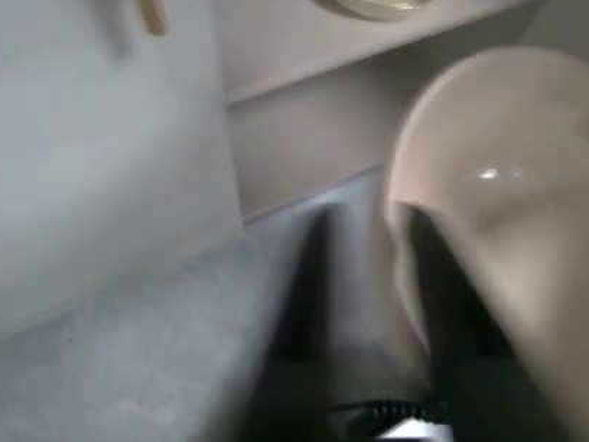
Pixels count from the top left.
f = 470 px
Estimate how far from the lens the bowl at pixel <569, 263> is. Report lengths in mm. Answer: around 173 mm
Guess how far the point at <256, 23> is from the lens. Report lengths in mm. Answer: around 439 mm
Give an estimate of the distance between the point at <373, 103> and the bowl at pixel <569, 263>. Report lengths in mm. Answer: around 587 mm
